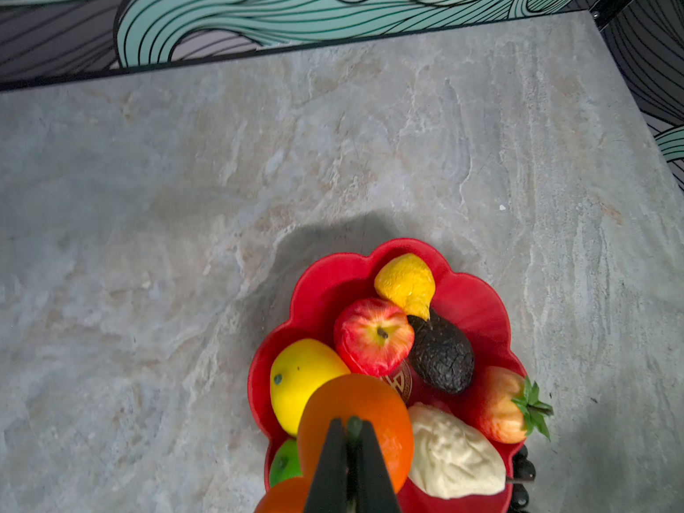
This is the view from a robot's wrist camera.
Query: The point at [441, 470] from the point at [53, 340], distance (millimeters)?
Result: about 341 millimeters
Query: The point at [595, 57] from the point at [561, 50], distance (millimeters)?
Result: about 63 millimeters
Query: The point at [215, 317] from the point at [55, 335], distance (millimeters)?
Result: about 130 millimeters
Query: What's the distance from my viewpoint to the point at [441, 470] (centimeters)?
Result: about 22.9 centimeters
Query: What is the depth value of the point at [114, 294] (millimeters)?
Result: about 275 millimeters
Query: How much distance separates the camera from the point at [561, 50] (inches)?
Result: about 18.2 inches
